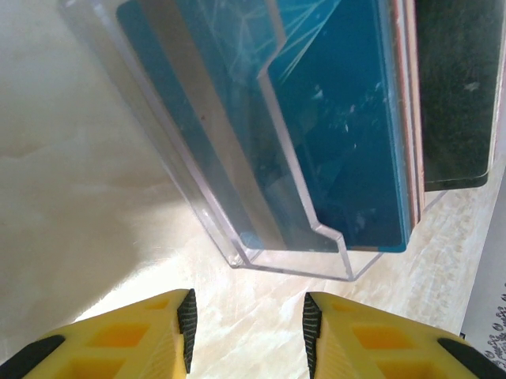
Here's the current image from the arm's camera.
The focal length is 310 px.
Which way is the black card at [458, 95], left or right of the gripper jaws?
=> right
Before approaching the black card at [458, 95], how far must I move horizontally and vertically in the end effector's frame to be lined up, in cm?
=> right 5.5, up 5.9
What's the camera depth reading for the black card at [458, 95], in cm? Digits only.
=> 8.1
